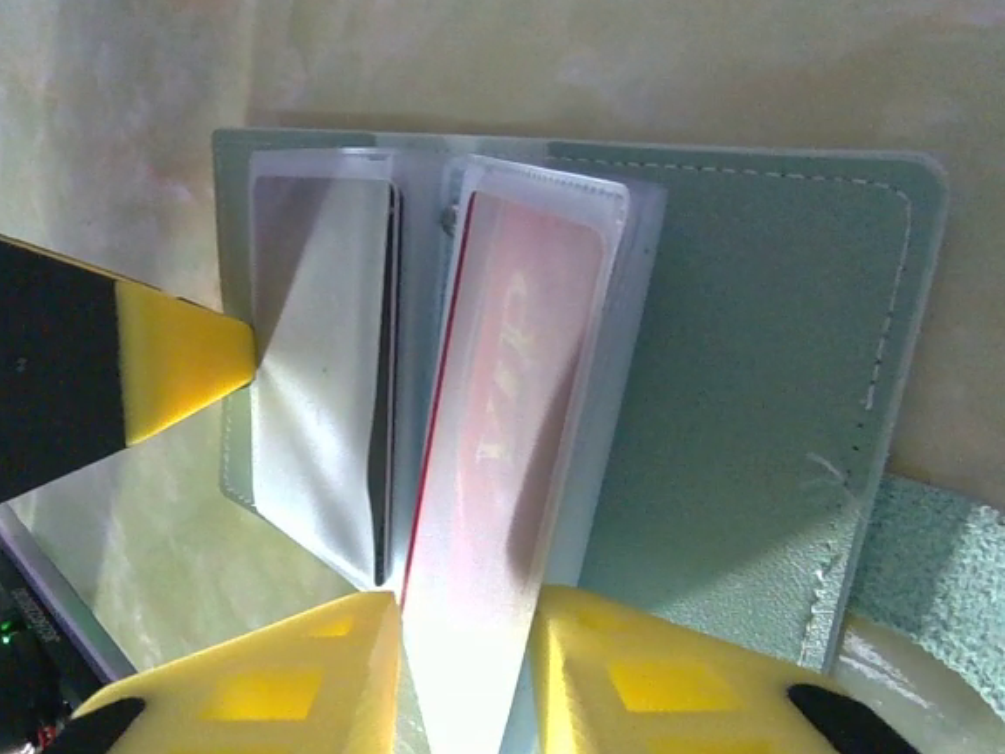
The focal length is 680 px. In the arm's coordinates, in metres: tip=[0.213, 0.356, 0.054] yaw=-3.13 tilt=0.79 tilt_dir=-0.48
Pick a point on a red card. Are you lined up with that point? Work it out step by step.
Red card: at (499, 407)
Going straight down, the gripper lands at: (560, 566)
Offset right in the image: about -0.007 m
Offset up in the image: about 0.026 m
Image right, in the arm's axes = (cos(yaw), sin(yaw)) = (cos(-3.13), sin(-3.13)) = (-1.000, -0.012)
Image up, in the arm's axes = (-sin(yaw), cos(yaw)) = (0.012, -1.000)
Move = offset right * image right + offset up * image up = -0.007 * (-1.000, -0.012) + 0.026 * (0.012, -1.000) = (0.007, -0.026) m
Goal = tip + move = (0.213, 0.356) + (0.007, -0.026) = (0.220, 0.330) m
Distance to move = sqrt(0.007^2 + (-0.026)^2) = 0.027 m
Lined up (within 0.02 m)? 0.027 >= 0.02, so no
